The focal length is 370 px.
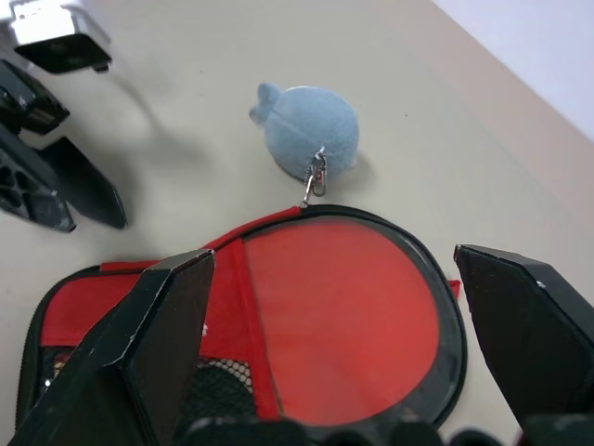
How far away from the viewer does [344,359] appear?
22.9cm

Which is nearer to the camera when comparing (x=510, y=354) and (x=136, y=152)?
(x=510, y=354)

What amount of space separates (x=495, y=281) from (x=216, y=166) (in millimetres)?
237

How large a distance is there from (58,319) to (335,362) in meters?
0.159

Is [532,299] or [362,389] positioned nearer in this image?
[532,299]

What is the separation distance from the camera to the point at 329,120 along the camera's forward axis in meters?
0.251

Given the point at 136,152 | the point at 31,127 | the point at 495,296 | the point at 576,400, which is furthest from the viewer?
the point at 136,152

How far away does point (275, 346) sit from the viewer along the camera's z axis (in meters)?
0.222

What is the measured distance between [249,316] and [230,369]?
0.032 m

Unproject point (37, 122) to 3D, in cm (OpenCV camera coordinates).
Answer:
(-13.8, -5.4, 19.7)

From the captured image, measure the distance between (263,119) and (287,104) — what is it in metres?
0.027

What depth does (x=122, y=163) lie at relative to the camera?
0.263 meters

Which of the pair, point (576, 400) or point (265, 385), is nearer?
point (576, 400)

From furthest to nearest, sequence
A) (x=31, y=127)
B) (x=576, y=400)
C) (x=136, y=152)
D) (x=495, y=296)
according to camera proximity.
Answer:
1. (x=136, y=152)
2. (x=31, y=127)
3. (x=495, y=296)
4. (x=576, y=400)

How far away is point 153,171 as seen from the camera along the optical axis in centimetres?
26.7

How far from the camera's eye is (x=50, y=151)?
0.237m

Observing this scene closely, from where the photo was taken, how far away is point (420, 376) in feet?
0.763

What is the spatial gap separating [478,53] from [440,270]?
0.430 m

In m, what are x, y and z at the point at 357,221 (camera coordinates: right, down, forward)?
(0.051, 0.000, 0.282)

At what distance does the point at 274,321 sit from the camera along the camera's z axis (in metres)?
0.230

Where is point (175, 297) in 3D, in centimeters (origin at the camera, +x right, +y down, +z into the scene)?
(-2.4, 1.5, 7.5)

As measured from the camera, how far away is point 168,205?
257mm

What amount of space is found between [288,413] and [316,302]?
69mm
